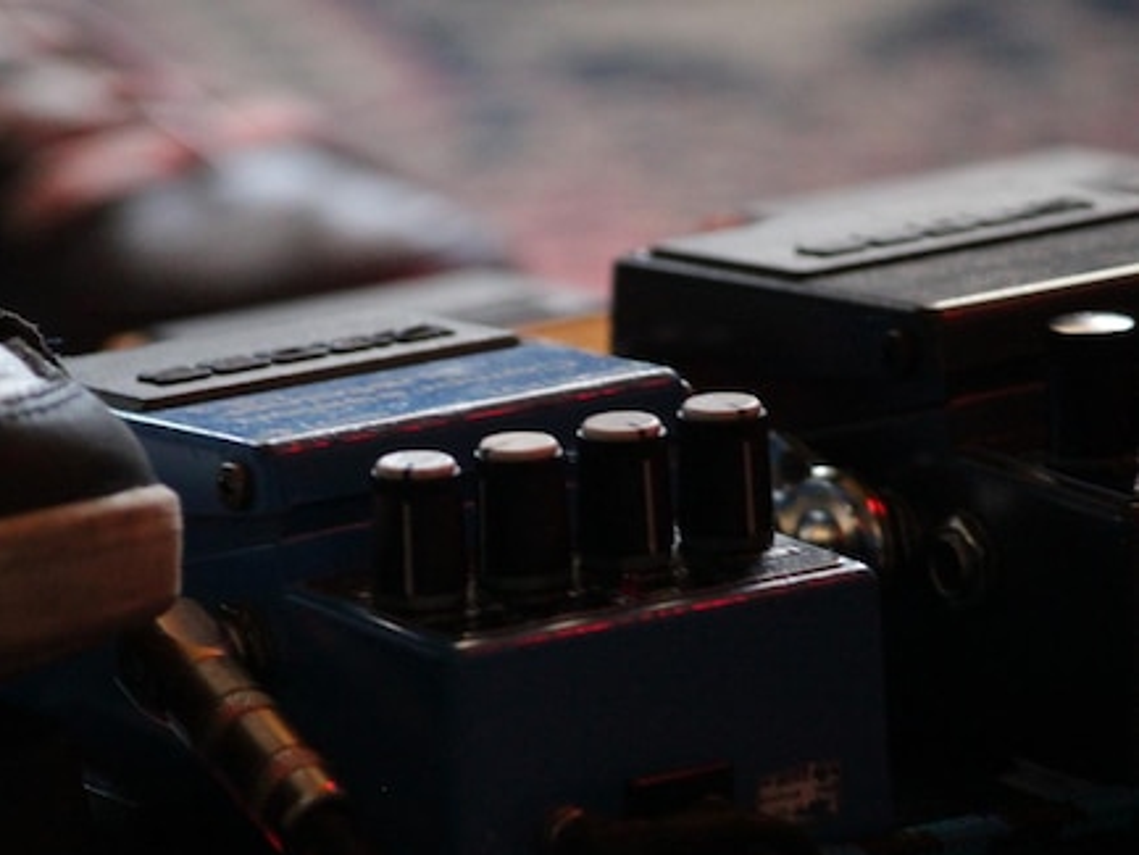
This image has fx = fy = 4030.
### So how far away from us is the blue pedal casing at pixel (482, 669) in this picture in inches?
about 20.1 inches

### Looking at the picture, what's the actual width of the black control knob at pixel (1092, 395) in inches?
about 0.5 inches

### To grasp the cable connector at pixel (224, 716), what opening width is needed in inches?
about 0.5 inches

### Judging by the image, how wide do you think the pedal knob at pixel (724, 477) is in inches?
about 0.5 inches

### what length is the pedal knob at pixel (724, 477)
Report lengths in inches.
about 0.9 inches

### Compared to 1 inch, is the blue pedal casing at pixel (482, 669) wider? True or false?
true

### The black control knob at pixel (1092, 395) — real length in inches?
about 0.9 inches

